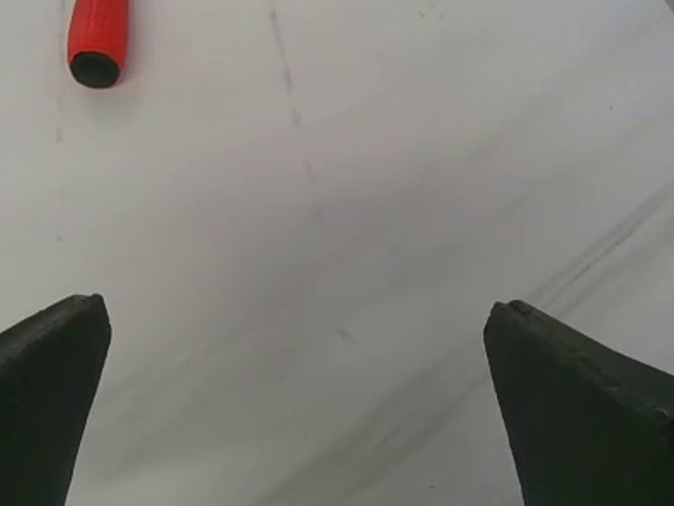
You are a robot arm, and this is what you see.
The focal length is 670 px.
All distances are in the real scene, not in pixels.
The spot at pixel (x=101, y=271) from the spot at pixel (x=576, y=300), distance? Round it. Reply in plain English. It's about 16 centimetres.
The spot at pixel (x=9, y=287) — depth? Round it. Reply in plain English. 22 centimetres or so.
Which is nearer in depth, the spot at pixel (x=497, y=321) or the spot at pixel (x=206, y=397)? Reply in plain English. The spot at pixel (x=497, y=321) is closest.
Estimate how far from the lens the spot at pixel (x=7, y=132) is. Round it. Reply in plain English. That's 25 centimetres.
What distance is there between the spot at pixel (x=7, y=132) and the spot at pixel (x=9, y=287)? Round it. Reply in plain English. It's about 7 centimetres.
